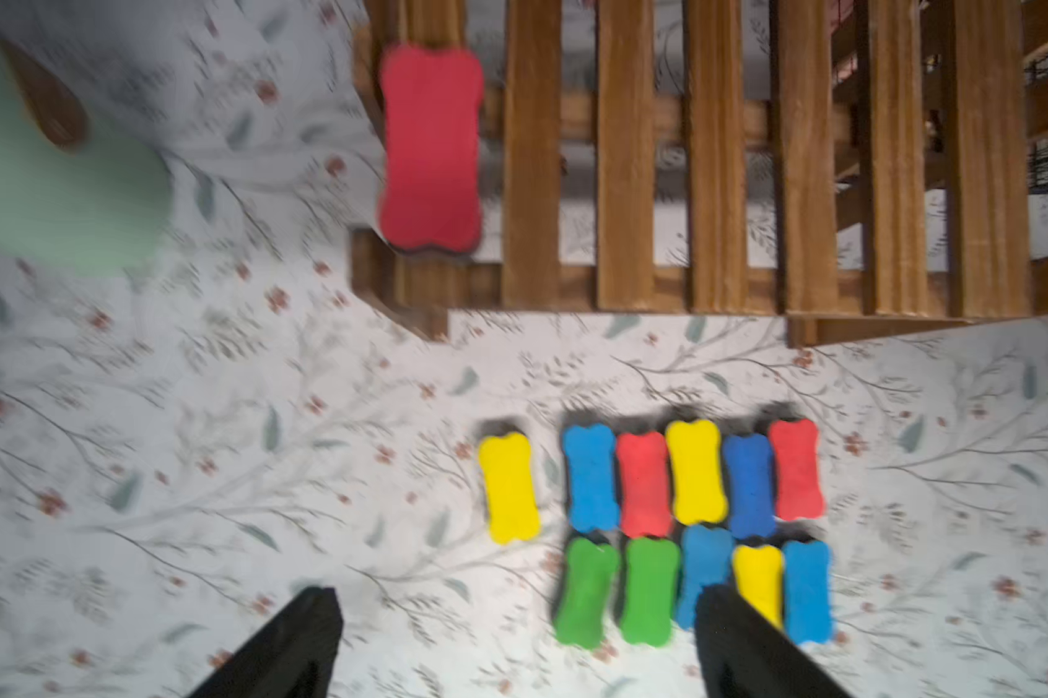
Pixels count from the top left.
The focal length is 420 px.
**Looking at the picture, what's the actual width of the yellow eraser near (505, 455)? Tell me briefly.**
Around 3.3 cm, I'd say.

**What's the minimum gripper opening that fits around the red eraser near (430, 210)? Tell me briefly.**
roughly 3.3 cm

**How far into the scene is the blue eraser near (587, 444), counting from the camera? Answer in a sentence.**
I'd estimate 30.1 cm.

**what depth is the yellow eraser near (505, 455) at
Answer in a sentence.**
I'd say 29.7 cm.

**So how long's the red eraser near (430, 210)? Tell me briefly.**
Around 6.7 cm long.

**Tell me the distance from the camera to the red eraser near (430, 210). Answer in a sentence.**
That's 14.9 cm.

